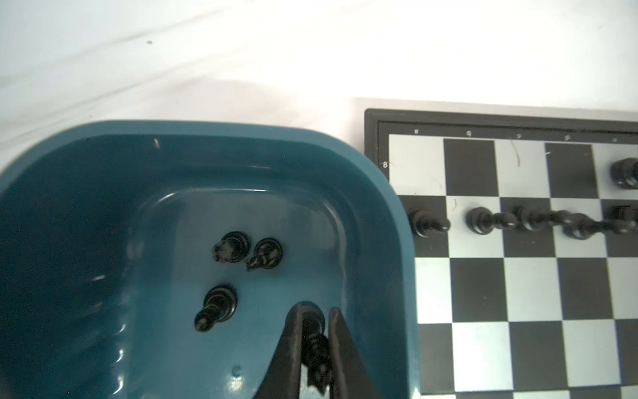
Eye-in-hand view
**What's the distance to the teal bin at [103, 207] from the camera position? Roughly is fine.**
12 cm.

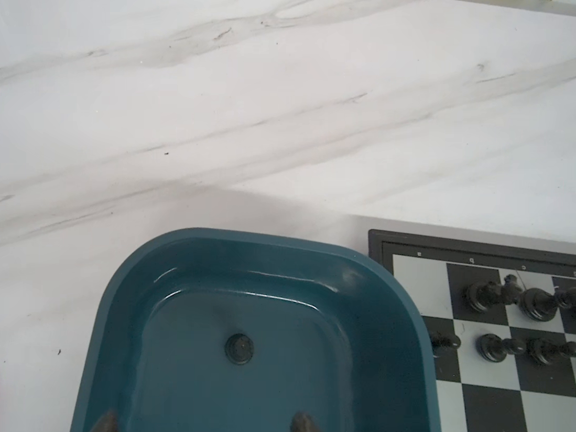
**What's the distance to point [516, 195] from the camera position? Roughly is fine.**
33 cm.

